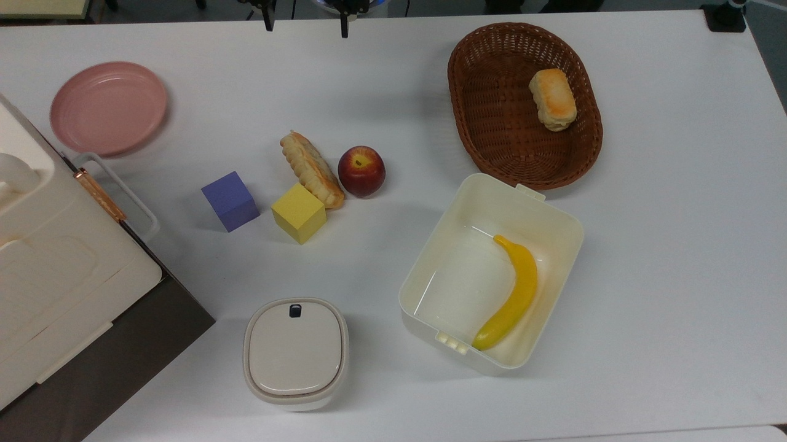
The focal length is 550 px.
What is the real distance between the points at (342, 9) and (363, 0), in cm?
2.9
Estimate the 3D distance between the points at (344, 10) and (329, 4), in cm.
2.0
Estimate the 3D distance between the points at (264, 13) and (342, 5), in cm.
9.7
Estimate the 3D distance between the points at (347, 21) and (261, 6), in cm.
10.1
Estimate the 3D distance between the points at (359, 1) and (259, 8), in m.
0.124
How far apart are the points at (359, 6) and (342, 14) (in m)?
0.025
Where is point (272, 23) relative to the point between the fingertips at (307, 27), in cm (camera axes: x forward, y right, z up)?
-0.7, -4.3, 0.3
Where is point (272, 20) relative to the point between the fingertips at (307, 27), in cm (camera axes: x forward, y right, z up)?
-0.4, -4.2, 0.8
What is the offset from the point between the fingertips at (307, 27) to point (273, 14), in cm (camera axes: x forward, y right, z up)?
-0.7, -4.1, 1.4
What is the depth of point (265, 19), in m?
0.658
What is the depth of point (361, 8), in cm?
62.7
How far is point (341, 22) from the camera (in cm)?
65.1
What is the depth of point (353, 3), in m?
0.620
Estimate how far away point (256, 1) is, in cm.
63.1
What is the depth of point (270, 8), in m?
0.661
